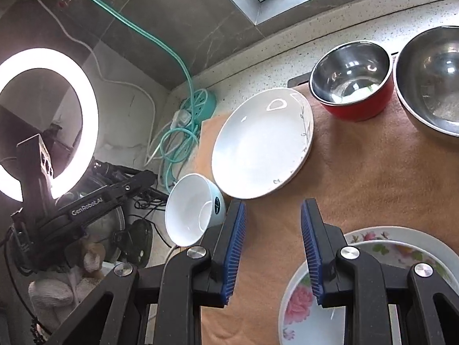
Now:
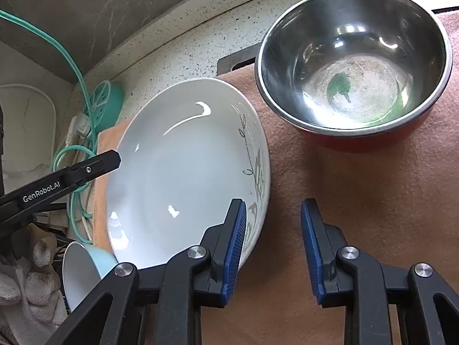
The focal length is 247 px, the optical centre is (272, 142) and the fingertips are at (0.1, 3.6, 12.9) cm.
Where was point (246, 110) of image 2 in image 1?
[305, 105]
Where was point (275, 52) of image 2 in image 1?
[318, 76]
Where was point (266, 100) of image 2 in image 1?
[316, 98]
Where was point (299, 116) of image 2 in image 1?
[327, 103]
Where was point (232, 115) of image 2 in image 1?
[297, 107]
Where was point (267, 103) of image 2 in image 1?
[317, 100]
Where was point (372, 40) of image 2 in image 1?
[364, 69]
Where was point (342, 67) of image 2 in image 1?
[351, 83]
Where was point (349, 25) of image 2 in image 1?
[352, 62]
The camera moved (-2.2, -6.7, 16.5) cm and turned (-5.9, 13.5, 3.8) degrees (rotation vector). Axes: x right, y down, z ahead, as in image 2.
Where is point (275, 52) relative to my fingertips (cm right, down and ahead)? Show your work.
Same point in image 1: (318, 76)
Lens distortion: too large to triangulate
Depth ≈ 14.7 cm
Right of the camera ≈ 0.1 cm
Down from the camera ≈ -5.6 cm
From the fingertips = (right, down, depth) − fingertips = (0.1, -5.6, 14.7) − (0.1, 3.6, 12.9) = (0.0, -9.2, 1.8) cm
Between the fingers? no
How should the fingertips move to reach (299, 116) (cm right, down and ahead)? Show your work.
Same point in image 1: (327, 103)
Lens distortion: small
Corrected for the turn = (327, 103) rotated by (5.9, -13.5, -3.8) degrees = (265, 76)
Shift in y = 76 − 116 = -40 px
Pixels from centre = 76 − 142 = -66 px
Depth = (focal length × move down − pixels from centre × move ahead) / shift = (247 × (-6.7) − (-66) × 16.5) / (-40) = (-1654.9 − (-1089)) / (-40) = -565.9 / (-40) = 14.1 cm
Right of the camera = (x − centre x) × depth / focal length = (299 − 272) × 14.1 / 247 = 1.5 cm
Down from the camera = (y − centre y) × depth / focal length = (116 − 142) × 14.1 / 247 = -1.5 cm
From the fingertips = (right, down, depth) − fingertips = (1.5, -1.5, 14.1) − (0.1, 3.6, 12.9) = (1.4, -5.1, 1.2) cm
Between the fingers? no
